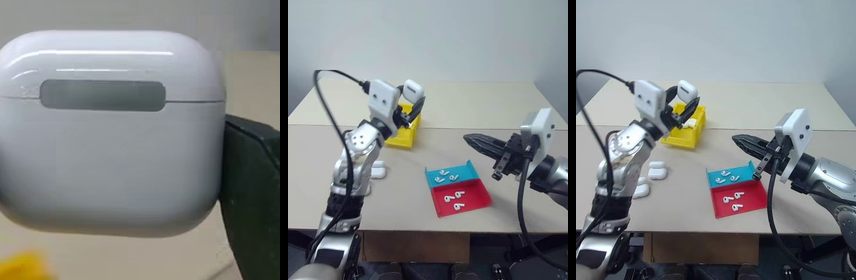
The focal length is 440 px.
[request] How far away from the viewer does the white case at pixel (x=104, y=131) sit (inches)? Leave out the unit.
[reply] 3.4
[request] How far away from the viewer does the surface at (x=125, y=140) sit (inches)? Leave out the unit.
[reply] 3.4
[request] How far away from the viewer does the surface at (x=229, y=235) sit (inches)? Leave out the unit.
[reply] 3.6
[request] How far away from the viewer does the surface at (x=166, y=98) sit (inches)? Leave out the unit.
[reply] 3.4
[request] How far away from the viewer does the surface at (x=35, y=62) sit (inches)? Leave out the unit.
[reply] 3.3
[request] How far away from the viewer does the surface at (x=148, y=65) sit (inches)? Leave out the unit.
[reply] 3.3
